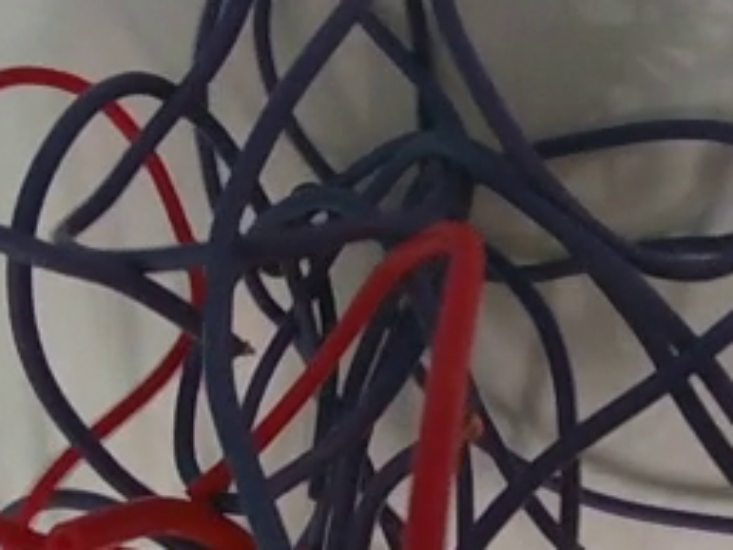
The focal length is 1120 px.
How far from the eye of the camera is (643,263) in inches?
4.16

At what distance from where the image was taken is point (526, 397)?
0.400 feet

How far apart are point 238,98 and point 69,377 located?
0.181 feet

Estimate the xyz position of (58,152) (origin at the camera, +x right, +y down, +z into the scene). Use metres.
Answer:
(-0.036, -0.014, 0.135)

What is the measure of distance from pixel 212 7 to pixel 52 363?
0.205 ft

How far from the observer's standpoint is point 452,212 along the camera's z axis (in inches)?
4.35

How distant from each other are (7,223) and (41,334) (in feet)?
0.054

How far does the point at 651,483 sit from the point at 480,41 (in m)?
0.050

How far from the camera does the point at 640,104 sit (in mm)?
103

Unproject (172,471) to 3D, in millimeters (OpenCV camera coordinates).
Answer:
(-27, 28, 155)

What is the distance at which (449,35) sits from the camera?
0.105 meters

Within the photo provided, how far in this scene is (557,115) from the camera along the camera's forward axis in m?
0.107

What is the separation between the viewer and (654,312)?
0.105m

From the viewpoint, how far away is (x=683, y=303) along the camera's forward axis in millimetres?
109

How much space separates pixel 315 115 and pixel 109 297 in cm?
4.3

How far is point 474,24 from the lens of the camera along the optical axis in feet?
0.352

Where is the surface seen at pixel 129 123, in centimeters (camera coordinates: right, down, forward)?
(-2.7, -1.7, 13.2)

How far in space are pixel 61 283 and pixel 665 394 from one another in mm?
82
